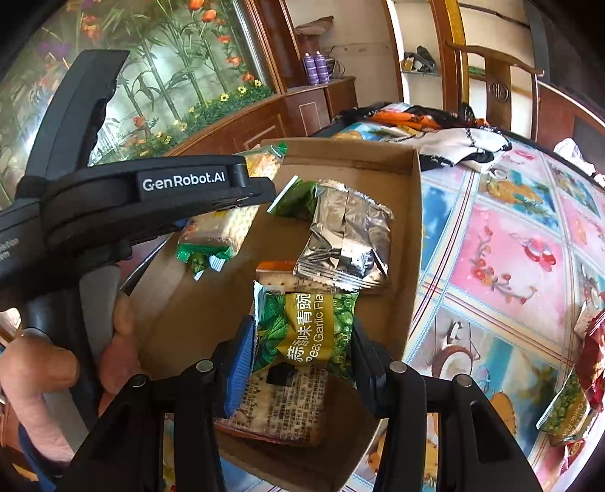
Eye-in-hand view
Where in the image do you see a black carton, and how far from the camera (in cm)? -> I don't see the black carton anywhere in the frame.
Is distance camera to the small green packet at (297, 196) smaller than 9.3 cm? -> No.
What depth would a depth sensor at the camera report for the silver packet in cm? Tell me briefly. -> About 14.5 cm from the camera.
Give a pixel on a flat cracker pack, and its distance along the optical axis in cm. -> (287, 401), 10.6 cm
